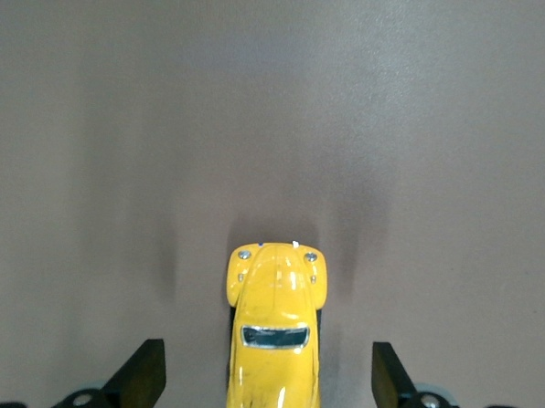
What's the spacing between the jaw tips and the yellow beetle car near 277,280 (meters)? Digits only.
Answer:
0.035
